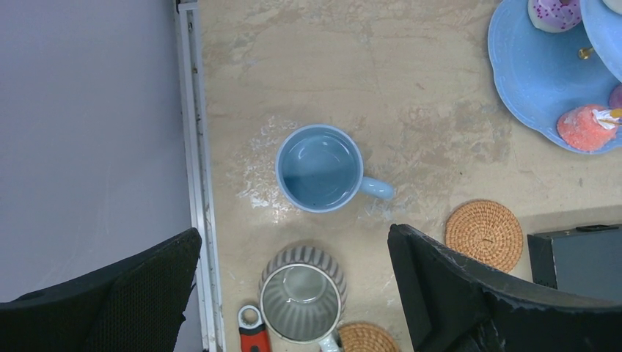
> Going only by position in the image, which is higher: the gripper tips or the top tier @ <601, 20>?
the top tier @ <601, 20>
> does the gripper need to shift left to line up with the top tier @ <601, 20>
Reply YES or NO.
NO
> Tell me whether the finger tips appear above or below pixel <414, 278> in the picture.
above
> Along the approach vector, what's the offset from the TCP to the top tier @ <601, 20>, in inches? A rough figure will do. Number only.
9
